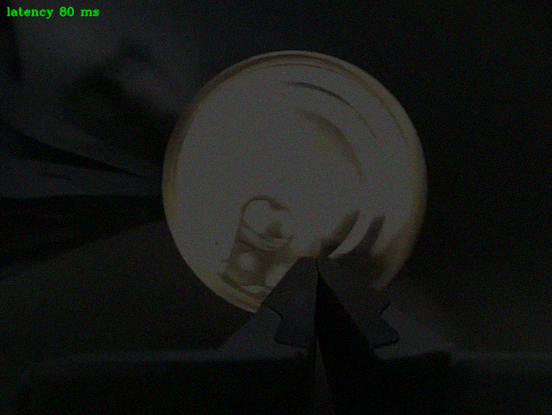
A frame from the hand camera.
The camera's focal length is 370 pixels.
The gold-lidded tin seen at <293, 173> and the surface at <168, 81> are ten centimetres apart.
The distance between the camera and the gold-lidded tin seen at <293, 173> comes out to twelve centimetres.
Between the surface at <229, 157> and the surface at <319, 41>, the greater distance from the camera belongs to the surface at <319, 41>.
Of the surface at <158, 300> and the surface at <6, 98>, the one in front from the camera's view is the surface at <6, 98>.
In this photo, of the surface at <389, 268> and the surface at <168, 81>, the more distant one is the surface at <168, 81>.
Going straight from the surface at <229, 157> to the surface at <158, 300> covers eleven centimetres.
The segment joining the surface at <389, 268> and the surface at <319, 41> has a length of ten centimetres.
